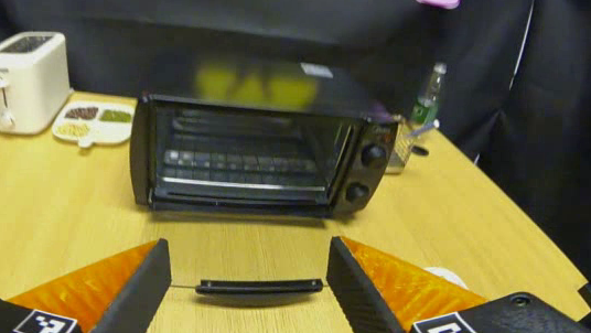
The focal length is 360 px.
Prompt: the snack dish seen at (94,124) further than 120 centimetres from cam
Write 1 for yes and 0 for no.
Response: 0

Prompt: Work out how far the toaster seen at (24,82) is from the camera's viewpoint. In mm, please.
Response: 420 millimetres, roughly.

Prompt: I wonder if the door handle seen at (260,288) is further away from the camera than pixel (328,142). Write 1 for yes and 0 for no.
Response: 0

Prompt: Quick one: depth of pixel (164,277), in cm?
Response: The depth is 14.0 centimetres.

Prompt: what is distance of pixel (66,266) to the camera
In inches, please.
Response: 12.3 inches from the camera.

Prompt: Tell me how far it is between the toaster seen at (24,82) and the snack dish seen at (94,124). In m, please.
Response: Roughly 0.153 metres in a straight line.

